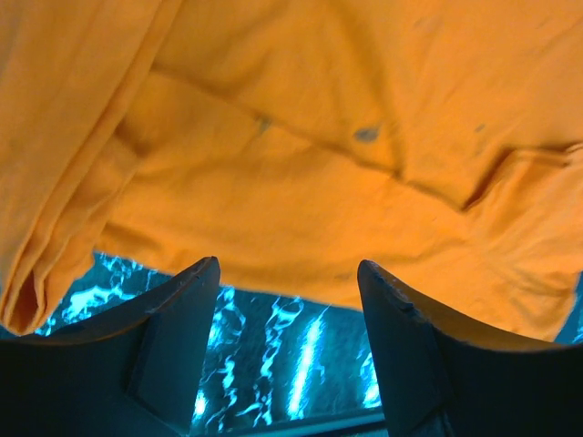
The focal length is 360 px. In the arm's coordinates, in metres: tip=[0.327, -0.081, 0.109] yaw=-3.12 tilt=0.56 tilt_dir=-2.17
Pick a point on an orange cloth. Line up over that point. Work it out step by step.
Orange cloth: pixel (294, 140)
Going straight down, the gripper lands at: (240, 195)
Error right in the image ≈ 0.037 m
Error up in the image ≈ 0.034 m
Image right, in the arm's axes = (cos(yaw), sin(yaw)) = (cos(-3.12), sin(-3.12)) = (-1.000, -0.022)
Image up, in the arm's axes = (-sin(yaw), cos(yaw)) = (0.022, -1.000)
Move = error right × image right + error up × image up = 0.037 × (-1.000, -0.022) + 0.034 × (0.022, -1.000) = (-0.036, -0.035) m
Target = tip + move = (0.327, -0.081) + (-0.036, -0.035) = (0.291, -0.116) m
Length of the move = √((-0.036)² + (-0.035)²) = 0.050 m
Lined up to begin with (within 0.02 m)? 0.050 ≥ 0.02, so no
